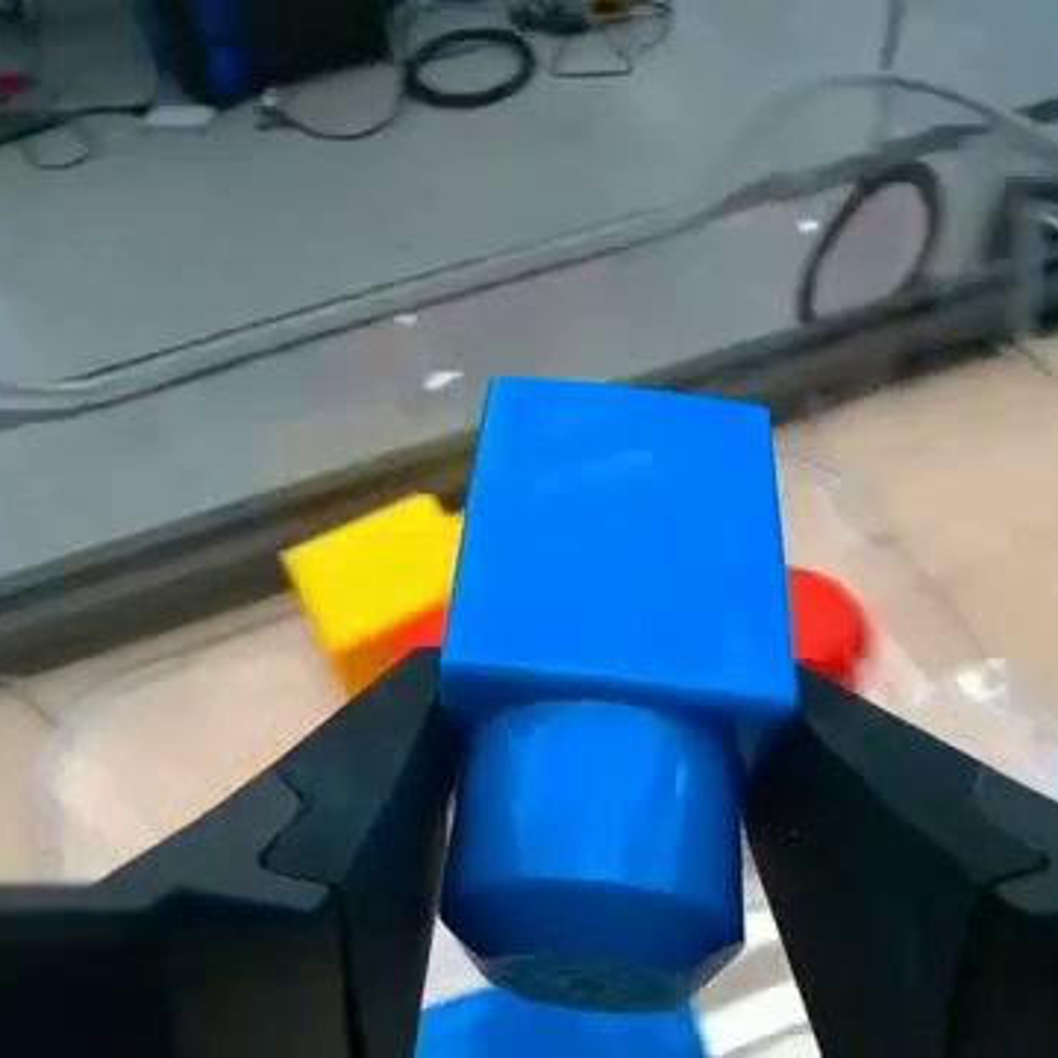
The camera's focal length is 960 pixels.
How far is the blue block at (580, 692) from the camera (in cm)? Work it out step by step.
Actual size: about 3.1 cm
Endpoints: (443, 673), (777, 721)
Size in pixels = sqrt((777 - 443)^2 + (721 - 673)^2) = 337 px
Depth = focal length * actual size / size in pixels = 960 * 3.1 / 337 = 8.8 cm
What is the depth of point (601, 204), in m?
1.792
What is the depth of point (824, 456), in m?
0.274
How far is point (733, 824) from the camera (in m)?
0.087
